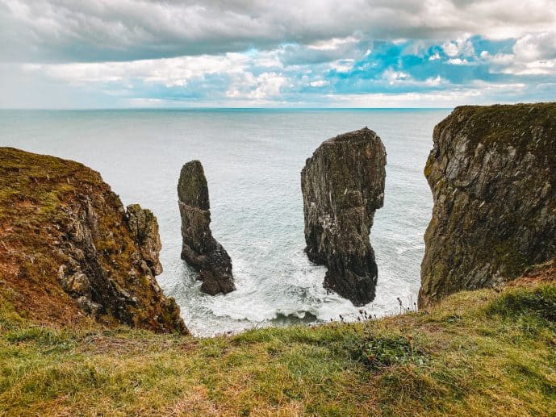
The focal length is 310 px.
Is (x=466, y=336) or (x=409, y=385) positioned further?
(x=466, y=336)

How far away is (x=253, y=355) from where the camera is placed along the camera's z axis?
327 inches

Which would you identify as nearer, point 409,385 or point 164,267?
point 409,385

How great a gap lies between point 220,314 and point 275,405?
27899 millimetres

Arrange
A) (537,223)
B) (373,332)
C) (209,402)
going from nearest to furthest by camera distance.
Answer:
(209,402), (373,332), (537,223)

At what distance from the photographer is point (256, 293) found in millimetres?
36344

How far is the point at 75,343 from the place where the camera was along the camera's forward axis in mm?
8859

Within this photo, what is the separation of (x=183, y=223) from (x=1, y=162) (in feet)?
92.7

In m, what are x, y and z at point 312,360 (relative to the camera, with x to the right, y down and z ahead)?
(0.87, 3.85, 7.84)

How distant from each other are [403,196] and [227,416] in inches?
2534

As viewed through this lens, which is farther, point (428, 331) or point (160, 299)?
point (160, 299)

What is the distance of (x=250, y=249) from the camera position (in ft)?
150

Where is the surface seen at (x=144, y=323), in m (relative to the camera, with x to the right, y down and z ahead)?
(-5.95, 5.09, 13.81)

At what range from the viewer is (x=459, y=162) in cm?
2250

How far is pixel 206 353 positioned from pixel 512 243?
1904 cm

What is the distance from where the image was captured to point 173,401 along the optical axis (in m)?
6.31

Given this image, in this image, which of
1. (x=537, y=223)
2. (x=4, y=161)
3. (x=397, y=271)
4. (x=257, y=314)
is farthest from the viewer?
(x=397, y=271)

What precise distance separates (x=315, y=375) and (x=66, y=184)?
14.6 meters

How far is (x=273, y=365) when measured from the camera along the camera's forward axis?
761 centimetres

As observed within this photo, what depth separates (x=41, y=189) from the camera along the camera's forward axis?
14000mm

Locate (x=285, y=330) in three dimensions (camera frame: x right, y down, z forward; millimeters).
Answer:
(233, 3918, 9992)

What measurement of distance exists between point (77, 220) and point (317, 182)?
29775 mm

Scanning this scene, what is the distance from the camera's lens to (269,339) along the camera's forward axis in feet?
30.8
